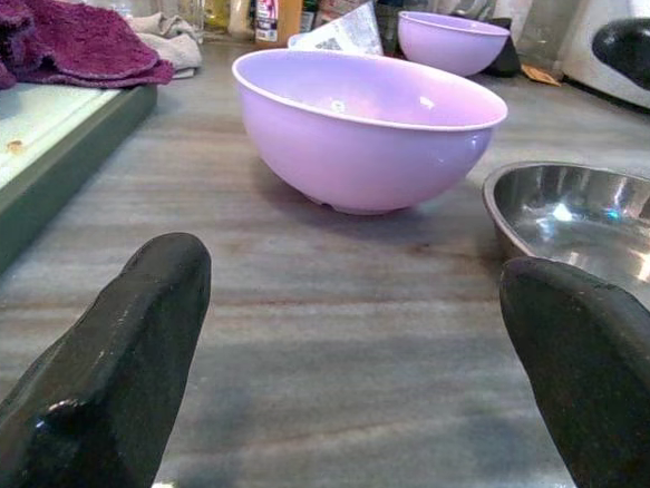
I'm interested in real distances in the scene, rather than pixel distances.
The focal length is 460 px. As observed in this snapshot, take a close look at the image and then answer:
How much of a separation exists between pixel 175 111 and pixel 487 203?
247mm

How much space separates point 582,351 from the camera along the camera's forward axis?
72 mm

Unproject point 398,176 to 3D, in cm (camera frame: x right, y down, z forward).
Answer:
(3.2, -2.9, 19.3)

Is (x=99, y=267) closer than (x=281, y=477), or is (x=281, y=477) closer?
(x=281, y=477)

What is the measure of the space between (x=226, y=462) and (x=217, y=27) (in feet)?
1.937

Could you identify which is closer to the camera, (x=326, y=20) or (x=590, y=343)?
(x=590, y=343)

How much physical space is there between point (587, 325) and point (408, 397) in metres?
0.089

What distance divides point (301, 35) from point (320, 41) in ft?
0.088

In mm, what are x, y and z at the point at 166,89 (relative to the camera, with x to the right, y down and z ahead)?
(-135, -132, 380)

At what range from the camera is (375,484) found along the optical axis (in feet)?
0.416

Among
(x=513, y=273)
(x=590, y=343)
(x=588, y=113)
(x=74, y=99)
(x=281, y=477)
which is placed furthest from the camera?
(x=588, y=113)

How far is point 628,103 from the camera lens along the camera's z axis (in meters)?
0.542

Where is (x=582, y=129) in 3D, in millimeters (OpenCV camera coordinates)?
(251, -111, 432)

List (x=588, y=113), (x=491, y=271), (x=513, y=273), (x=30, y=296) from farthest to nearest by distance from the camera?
(x=588, y=113) → (x=491, y=271) → (x=30, y=296) → (x=513, y=273)

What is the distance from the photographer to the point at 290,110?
18.1cm

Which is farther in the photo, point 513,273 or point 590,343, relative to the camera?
point 513,273

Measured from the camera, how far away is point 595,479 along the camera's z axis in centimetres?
7.0

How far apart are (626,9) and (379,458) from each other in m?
0.589

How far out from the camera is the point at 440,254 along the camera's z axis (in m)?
0.220

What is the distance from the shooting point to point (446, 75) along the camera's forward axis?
0.868 feet

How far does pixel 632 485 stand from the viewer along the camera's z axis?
0.205ft

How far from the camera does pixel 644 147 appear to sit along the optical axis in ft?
1.349

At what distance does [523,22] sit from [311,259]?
613mm
